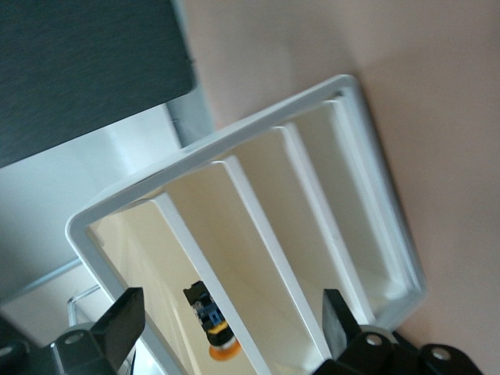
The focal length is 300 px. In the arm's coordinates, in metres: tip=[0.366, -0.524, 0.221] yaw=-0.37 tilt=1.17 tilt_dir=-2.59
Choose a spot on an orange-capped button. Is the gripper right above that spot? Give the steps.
Orange-capped button: at (212, 326)
Spot straight below the gripper: (467, 136)
Error right in the picture ≈ -0.037 m
Error up in the picture ≈ -0.142 m
Picture right, in the arm's axes = (cos(yaw), sin(yaw)) = (cos(-0.37), sin(-0.37)) = (0.932, -0.362)
Picture up, in the arm's axes = (-sin(yaw), cos(yaw)) = (0.362, 0.932)
Move = error right × picture right + error up × picture up = -0.037 × (0.932, -0.362) + (-0.142) × (0.362, 0.932) = (-0.086, -0.119) m
Target = tip + move = (0.366, -0.524) + (-0.086, -0.119) = (0.280, -0.643) m
Length of the move = √((-0.086)² + (-0.119)²) = 0.147 m
Lined up (within 0.02 m)? 0.147 ≥ 0.02, so no
